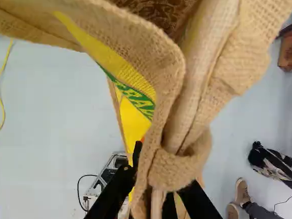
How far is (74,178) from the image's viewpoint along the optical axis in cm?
117.9

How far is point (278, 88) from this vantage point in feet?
3.431

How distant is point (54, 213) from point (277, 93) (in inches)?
99.97

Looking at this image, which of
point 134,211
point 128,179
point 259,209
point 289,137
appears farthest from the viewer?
point 289,137

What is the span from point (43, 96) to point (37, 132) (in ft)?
1.152

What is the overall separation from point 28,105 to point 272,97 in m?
2.252

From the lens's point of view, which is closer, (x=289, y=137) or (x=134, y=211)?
(x=134, y=211)

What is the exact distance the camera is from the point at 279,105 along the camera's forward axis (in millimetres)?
1061

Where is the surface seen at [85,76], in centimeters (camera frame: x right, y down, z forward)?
(-52.1, -28.2, 109.6)

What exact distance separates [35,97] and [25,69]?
0.247 m

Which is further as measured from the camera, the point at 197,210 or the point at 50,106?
the point at 50,106

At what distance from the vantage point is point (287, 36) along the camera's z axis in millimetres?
954

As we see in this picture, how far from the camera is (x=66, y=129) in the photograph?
1.144 m

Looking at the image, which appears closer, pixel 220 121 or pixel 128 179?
pixel 128 179

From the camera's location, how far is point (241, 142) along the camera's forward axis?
43.28 inches

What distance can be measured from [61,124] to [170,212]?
1.326m

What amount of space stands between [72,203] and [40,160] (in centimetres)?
53.5

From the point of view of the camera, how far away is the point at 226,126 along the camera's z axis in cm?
109.0

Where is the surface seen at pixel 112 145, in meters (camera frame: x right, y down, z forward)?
(-0.319, 0.338, 1.141)

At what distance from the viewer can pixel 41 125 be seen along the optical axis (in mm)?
1148

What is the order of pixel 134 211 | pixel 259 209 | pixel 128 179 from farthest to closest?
1. pixel 259 209
2. pixel 128 179
3. pixel 134 211

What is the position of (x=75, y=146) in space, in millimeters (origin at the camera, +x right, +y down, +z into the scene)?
(-669, 358, 1154)

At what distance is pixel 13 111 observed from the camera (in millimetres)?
1144
